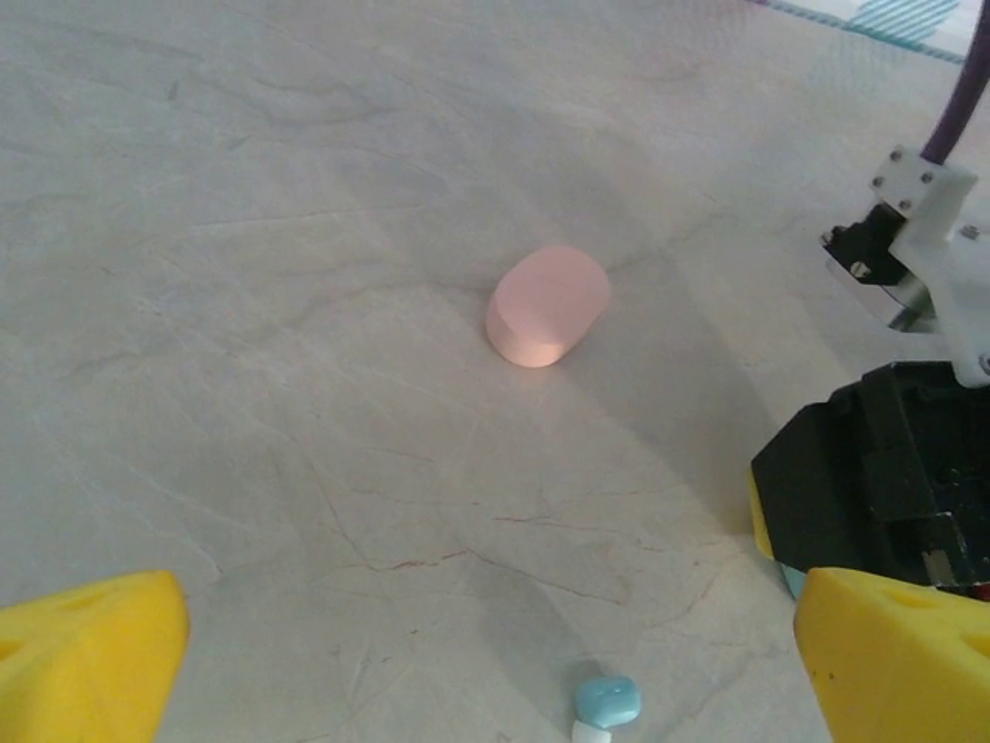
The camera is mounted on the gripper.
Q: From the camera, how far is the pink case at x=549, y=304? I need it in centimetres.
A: ~25.2 cm
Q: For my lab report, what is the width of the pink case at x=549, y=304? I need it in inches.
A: ~1.6 in
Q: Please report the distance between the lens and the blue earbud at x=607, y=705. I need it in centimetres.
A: ~19.2 cm
